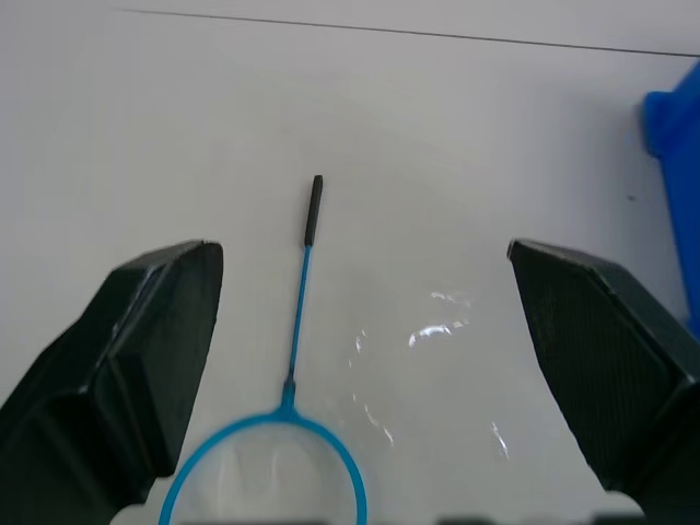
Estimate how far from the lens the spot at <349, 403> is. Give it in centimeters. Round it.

~15 centimeters

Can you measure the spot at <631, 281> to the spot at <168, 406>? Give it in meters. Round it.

~0.08 meters

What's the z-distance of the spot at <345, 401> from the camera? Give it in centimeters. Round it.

~15 centimeters

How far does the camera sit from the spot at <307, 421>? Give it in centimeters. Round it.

~15 centimeters

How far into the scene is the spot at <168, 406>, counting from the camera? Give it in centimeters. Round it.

~7 centimeters

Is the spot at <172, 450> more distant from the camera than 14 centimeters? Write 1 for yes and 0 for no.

0

